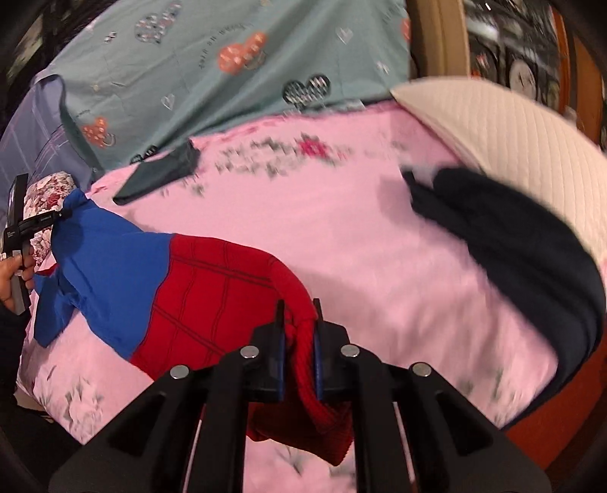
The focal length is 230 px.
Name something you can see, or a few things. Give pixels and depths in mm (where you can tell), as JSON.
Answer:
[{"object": "dark garment", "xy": [512, 243]}, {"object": "pink bed", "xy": [342, 228], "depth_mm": 294}, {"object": "pants", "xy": [159, 281]}, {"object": "pillow", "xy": [512, 125]}]

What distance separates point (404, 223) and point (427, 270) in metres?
0.086

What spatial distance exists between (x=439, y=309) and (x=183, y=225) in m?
0.374

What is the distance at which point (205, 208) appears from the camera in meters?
0.368

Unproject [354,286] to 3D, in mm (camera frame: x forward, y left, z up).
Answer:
(226, -53, -39)

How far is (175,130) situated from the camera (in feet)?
1.916

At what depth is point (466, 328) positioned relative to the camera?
6.39 inches

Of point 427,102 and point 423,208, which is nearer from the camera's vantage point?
point 423,208

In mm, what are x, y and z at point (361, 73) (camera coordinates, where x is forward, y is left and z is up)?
(543, -184, 523)

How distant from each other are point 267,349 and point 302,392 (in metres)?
0.021

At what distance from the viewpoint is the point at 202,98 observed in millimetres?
535

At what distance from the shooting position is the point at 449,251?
239 mm

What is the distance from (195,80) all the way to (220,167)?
346mm

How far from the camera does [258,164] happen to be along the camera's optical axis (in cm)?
43.9

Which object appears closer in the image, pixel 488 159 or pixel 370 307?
pixel 370 307

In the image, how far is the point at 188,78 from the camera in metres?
0.494

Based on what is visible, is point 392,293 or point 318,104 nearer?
point 392,293

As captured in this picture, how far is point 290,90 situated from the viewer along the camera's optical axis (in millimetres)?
582
